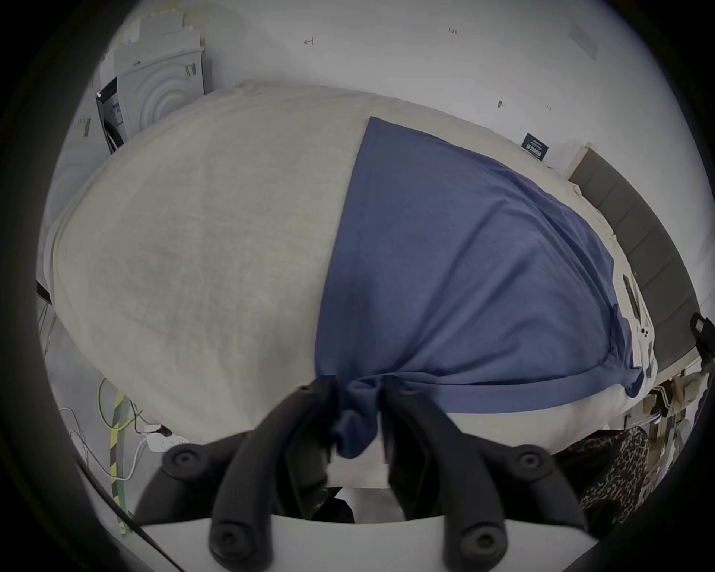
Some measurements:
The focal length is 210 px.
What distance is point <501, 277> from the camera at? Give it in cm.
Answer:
18.9
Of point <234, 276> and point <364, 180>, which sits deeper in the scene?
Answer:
point <364, 180>
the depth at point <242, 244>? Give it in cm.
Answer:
14.9
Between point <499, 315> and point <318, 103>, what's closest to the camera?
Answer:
point <499, 315>
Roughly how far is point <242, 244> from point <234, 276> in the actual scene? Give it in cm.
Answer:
3.0
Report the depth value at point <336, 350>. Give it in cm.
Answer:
13.1
